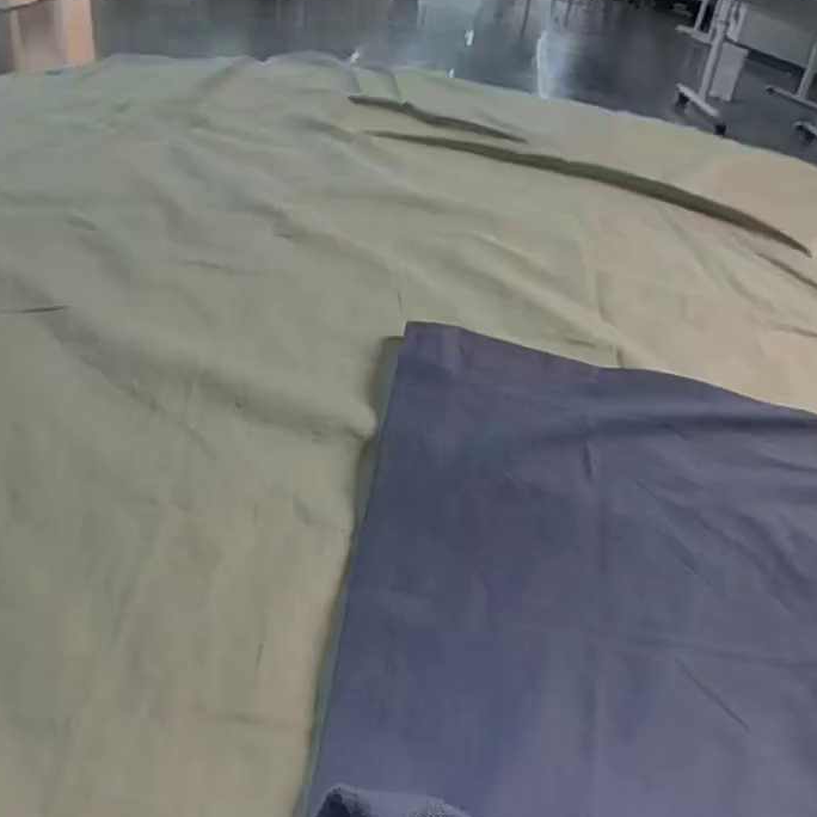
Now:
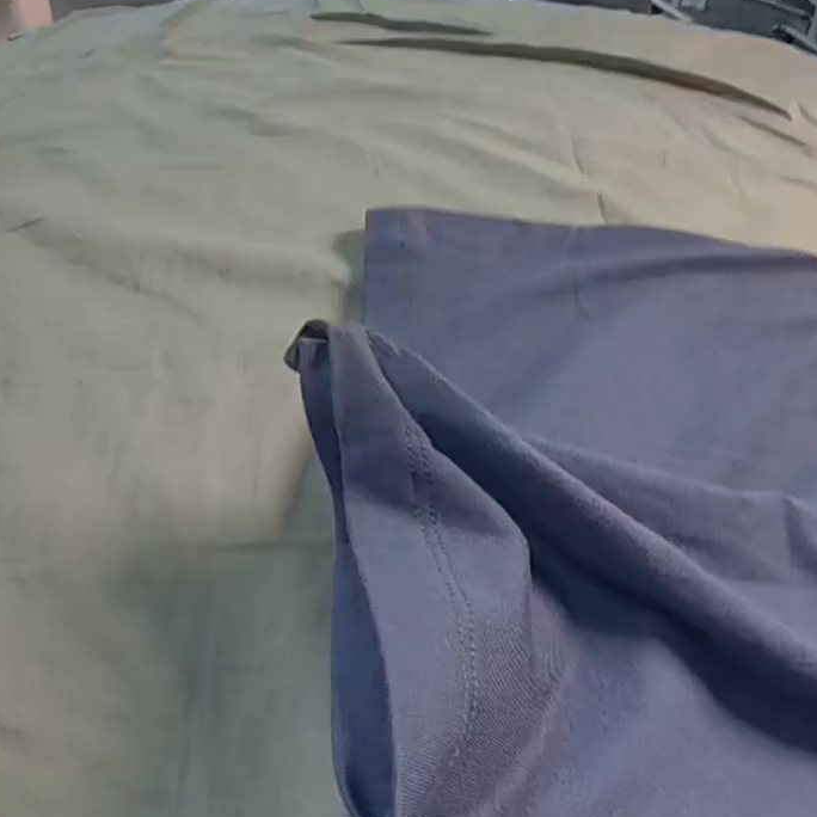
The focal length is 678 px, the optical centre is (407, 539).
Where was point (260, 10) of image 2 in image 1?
[299, 84]
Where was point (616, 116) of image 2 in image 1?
[642, 249]
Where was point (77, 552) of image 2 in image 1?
[78, 700]
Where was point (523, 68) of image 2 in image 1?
[554, 184]
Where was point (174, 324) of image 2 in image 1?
[186, 457]
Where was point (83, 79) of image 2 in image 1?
[115, 139]
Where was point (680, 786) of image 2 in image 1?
out of view
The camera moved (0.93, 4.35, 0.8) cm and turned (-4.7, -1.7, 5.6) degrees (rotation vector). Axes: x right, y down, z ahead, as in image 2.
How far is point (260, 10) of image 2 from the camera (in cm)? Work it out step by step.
Match in image 1: (299, 84)
Lens distortion: too large to triangulate
Estimated depth: about 60.3 cm
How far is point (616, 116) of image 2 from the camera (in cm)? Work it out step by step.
Match in image 1: (642, 249)
Lens distortion: too large to triangulate
Estimated depth: about 41.8 cm
